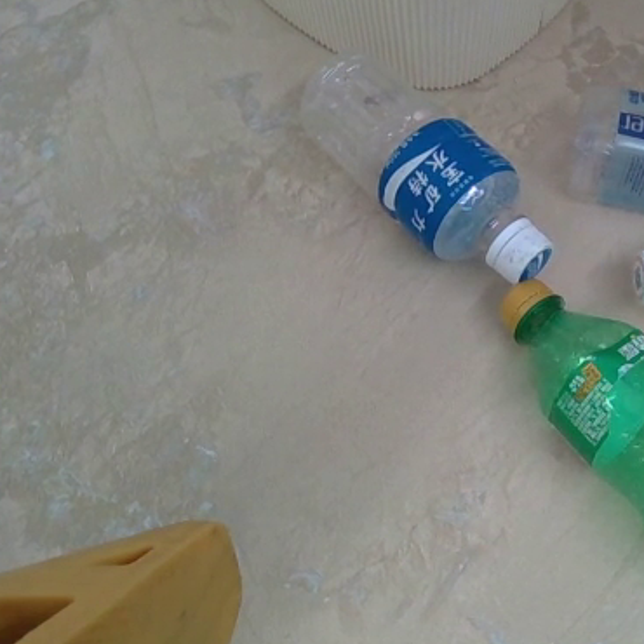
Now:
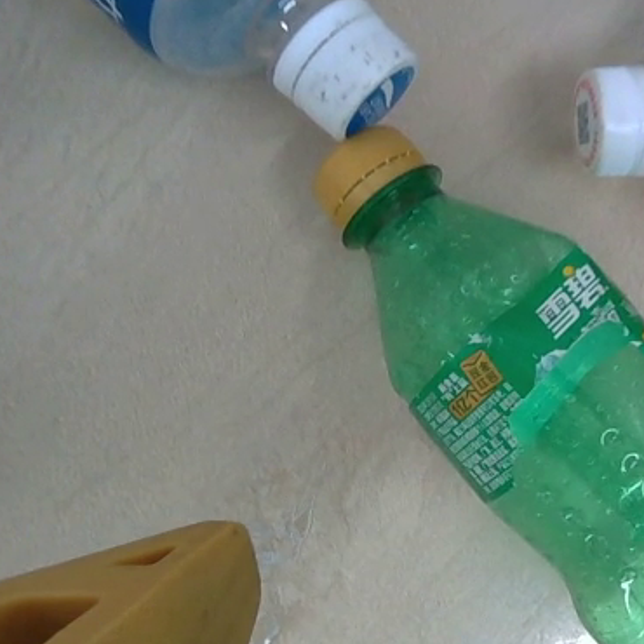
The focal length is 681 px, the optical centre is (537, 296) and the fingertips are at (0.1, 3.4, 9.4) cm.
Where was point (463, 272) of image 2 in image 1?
[579, 334]
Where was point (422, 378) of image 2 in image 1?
[559, 386]
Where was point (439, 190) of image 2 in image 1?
[563, 308]
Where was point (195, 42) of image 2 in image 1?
[452, 243]
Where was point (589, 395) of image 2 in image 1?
out of view
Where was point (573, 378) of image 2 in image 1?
[638, 378]
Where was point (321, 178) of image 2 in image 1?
[504, 302]
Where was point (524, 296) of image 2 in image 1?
[611, 345]
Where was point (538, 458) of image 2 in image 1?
[622, 418]
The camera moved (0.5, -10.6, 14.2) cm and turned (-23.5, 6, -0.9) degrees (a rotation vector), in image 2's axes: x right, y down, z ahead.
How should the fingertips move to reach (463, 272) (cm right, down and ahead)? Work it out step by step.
Same point in image 1: (579, 334)
Lens distortion: small
With the camera's turn undone = (579, 334) rotated by (23.5, -6, 0.9) degrees = (509, 44)
Disparity in y = 44 − 272 = -228 px
Pixels from centre = 44 − 296 = -252 px
Depth = (focal length × move down − pixels from centre × move ahead) ÷ disparity = (681 × (-10.6) − (-252) × 14.2) ÷ (-228) = (-7218.6 − (-3578.4)) ÷ (-228) = -3640.2 ÷ (-228) = 16.0 cm
Right of the camera = (x − centre x) × depth ÷ focal length = (463 − 537) × 16.0 ÷ 681 = -1.7 cm
Down from the camera = (y − centre y) × depth ÷ focal length = (272 − 296) × 16.0 ÷ 681 = -0.6 cm
Offset = (right, down, depth) − fingertips = (-1.7, -0.6, 16.0) − (0.1, 3.4, 9.4) = (-1.8, -4.0, 6.6) cm
Between the fingers? no
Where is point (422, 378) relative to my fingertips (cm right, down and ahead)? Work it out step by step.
Same point in image 1: (559, 386)
Lens distortion: small
With the camera's turn undone = (559, 386) rotated by (23.5, -6, 0.9) degrees = (487, 100)
Disparity in y = 100 − 378 = -278 px
Pixels from centre = 100 − 296 = -196 px
Depth = (focal length × move down − pixels from centre × move ahead) ÷ disparity = (681 × (-10.6) − (-196) × 14.2) ÷ (-278) = (-7218.6 − (-2783.2)) ÷ (-278) = -4435.4 ÷ (-278) = 16.0 cm
Right of the camera = (x − centre x) × depth ÷ focal length = (422 − 537) × 16.0 ÷ 681 = -2.7 cm
Down from the camera = (y − centre y) × depth ÷ focal length = (378 − 296) × 16.0 ÷ 681 = 1.9 cm
Offset = (right, down, depth) − fingertips = (-2.7, 1.9, 16.0) − (0.1, 3.4, 9.4) = (-2.8, -1.5, 6.6) cm
Between the fingers? no
